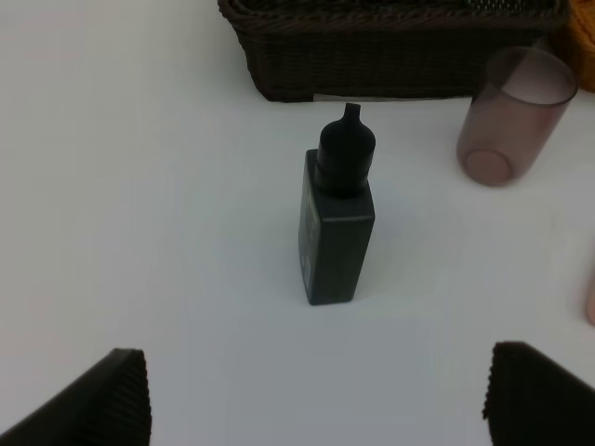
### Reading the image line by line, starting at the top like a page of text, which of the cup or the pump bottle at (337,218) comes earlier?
the cup

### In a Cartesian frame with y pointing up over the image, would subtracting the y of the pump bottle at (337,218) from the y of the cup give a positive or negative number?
positive

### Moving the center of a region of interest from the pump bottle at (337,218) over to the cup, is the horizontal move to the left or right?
right

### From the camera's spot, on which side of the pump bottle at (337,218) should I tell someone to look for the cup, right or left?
right

